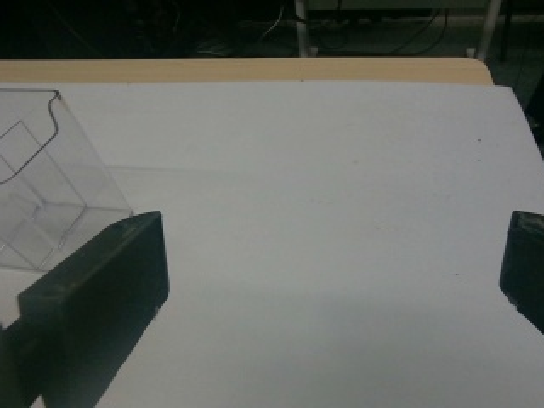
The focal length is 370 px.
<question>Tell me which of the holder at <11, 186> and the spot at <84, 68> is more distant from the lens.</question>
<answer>the spot at <84, 68></answer>
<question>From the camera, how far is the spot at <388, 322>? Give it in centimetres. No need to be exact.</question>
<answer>approximately 20 centimetres</answer>
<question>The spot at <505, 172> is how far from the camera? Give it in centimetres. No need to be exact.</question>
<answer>approximately 26 centimetres</answer>
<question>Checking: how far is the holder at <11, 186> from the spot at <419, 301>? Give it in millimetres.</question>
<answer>approximately 225 millimetres</answer>
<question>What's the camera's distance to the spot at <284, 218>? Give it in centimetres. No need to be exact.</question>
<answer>approximately 26 centimetres</answer>
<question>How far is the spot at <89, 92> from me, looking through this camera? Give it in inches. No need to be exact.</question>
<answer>approximately 17 inches</answer>
